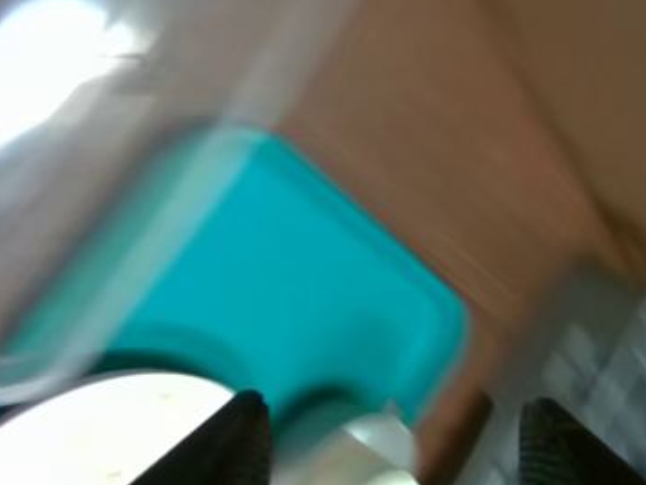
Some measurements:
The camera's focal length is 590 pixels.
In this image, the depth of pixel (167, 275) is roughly 12.5 in.
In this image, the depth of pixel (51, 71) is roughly 9.9 in.
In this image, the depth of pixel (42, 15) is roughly 9.5 in.
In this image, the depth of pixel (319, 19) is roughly 12.2 in.
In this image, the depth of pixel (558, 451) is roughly 2.9 in.
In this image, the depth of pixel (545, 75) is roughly 16.1 in.
